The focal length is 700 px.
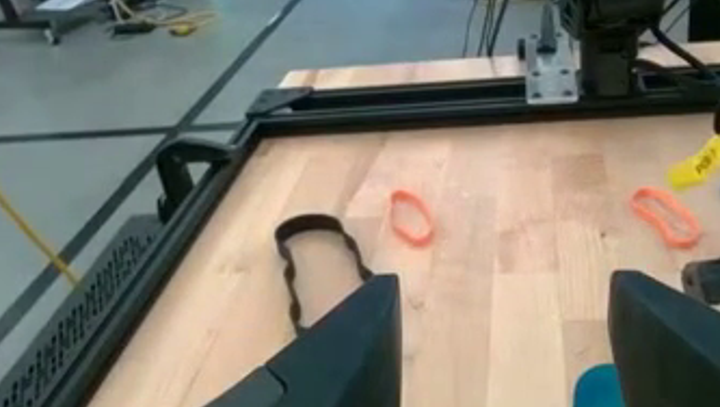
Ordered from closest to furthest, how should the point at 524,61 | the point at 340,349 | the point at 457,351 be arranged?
the point at 340,349, the point at 457,351, the point at 524,61

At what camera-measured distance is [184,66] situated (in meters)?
3.411

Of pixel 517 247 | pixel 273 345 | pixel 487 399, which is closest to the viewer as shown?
pixel 487 399

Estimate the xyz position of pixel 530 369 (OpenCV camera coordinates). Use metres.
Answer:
(0.101, 0.097, 0.409)

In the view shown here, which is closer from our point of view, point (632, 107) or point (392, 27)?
point (632, 107)

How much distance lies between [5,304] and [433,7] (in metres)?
2.426

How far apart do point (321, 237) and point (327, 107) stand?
0.718 ft

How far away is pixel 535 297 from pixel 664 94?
291mm

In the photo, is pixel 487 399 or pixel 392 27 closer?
pixel 487 399

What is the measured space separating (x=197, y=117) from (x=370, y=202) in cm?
241.6

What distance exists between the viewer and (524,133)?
2.126ft

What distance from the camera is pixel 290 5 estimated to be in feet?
12.961

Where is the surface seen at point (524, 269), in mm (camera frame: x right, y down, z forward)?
(116, 46, 486)

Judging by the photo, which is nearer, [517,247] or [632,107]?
[517,247]

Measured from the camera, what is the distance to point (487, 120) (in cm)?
66.9

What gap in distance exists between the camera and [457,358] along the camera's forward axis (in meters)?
0.427

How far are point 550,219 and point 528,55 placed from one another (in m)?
0.261

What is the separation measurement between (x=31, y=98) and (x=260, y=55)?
3.486ft

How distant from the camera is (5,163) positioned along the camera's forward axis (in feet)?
9.254

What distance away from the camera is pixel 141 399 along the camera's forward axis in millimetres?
450

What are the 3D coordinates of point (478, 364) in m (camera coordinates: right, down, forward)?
(0.072, 0.097, 0.421)

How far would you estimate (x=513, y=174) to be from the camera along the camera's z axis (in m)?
0.589

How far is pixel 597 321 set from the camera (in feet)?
1.411
